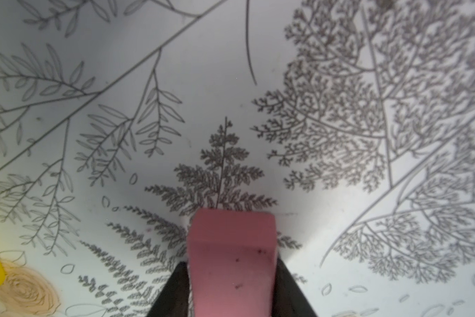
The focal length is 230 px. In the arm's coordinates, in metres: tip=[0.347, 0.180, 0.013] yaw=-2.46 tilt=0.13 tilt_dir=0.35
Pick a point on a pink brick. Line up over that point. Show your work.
Pink brick: at (231, 247)
Spot straight below the gripper: (229, 273)
Error right in the picture ≈ 0.001 m
Error up in the picture ≈ 0.022 m
Picture right, in the arm's axes = (cos(yaw), sin(yaw)) = (cos(-2.46), sin(-2.46)) = (-0.777, -0.630)
Picture up, in the arm's axes = (-sin(yaw), cos(yaw)) = (0.630, -0.777)
Move = error right * picture right + error up * picture up = 0.001 * (-0.777, -0.630) + 0.022 * (0.630, -0.777) = (0.013, -0.018) m
Target = tip + move = (0.347, 0.180) + (0.013, -0.018) = (0.360, 0.162) m
Length of the move = sqrt(0.013^2 + (-0.018)^2) = 0.022 m
Lined up before moving (within 0.02 m)? 0.022 >= 0.02, so no
